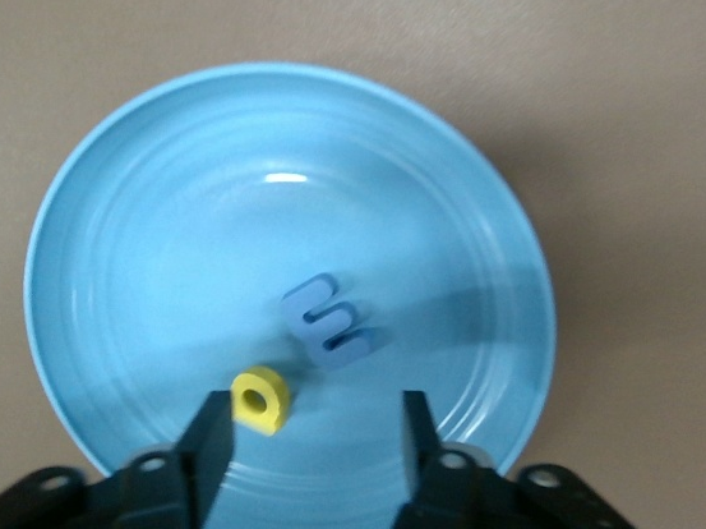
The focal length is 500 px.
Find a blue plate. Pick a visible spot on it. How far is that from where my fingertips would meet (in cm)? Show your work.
Where the fingertips would meet: pixel (316, 415), depth ~ 16.4 cm
Blue plate: pixel (88, 208), depth ~ 18.8 cm
Ahead = object depth - fingertip depth = 18.8 - 16.4 = 2.4 cm
Right of the fingertips ~ -8.9 cm
Down from the fingertips ~ -7.0 cm
Total distance = sqrt(ahead**2 + right**2 + down**2) = sqrt(2.4**2 + (-8.9)**2 + (-7.0)**2) = 11.6 cm
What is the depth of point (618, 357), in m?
0.193
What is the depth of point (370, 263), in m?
0.189
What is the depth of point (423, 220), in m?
0.180
